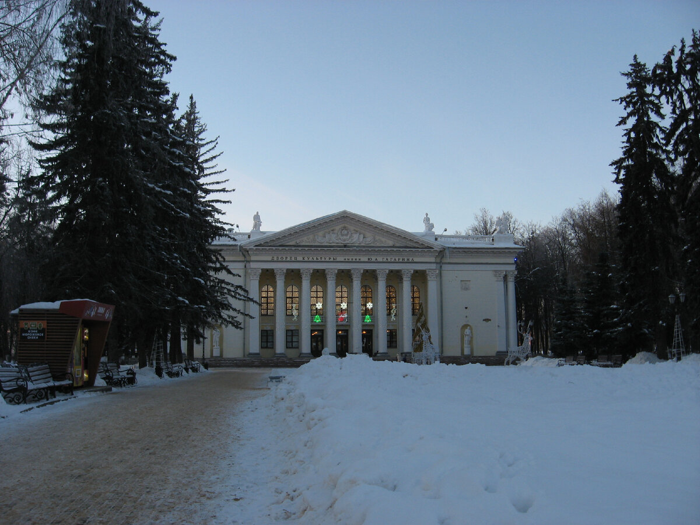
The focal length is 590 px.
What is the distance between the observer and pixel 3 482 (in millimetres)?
6434

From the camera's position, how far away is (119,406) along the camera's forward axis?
13.3 meters

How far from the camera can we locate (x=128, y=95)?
841 inches

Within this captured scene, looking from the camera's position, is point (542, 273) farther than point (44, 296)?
Yes

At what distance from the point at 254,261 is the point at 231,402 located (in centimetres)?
3578

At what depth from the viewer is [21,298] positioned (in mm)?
24109

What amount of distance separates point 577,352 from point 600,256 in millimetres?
8135

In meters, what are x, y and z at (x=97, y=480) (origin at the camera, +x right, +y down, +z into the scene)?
(-2.81, 2.43, 6.54)

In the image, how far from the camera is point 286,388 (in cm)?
1502

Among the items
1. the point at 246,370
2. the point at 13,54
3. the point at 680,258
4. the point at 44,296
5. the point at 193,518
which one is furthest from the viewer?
the point at 246,370

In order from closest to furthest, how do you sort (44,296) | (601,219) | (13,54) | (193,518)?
(193,518) → (13,54) → (44,296) → (601,219)

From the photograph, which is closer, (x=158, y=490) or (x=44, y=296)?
(x=158, y=490)

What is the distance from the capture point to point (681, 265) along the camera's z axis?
94.6 ft

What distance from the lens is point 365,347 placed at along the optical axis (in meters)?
53.9

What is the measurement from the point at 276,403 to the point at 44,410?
492cm

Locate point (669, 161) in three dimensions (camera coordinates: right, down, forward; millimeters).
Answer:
(16253, -5151, 29844)

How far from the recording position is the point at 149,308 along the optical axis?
874 inches

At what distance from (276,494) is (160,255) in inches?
701

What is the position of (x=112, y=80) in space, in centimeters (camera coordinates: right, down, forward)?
(-825, -632, 2041)

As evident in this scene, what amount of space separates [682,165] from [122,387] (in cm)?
2772

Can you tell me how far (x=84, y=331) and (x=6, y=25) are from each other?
348 inches

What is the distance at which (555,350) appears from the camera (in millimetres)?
46062

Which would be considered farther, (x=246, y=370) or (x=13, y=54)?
(x=246, y=370)
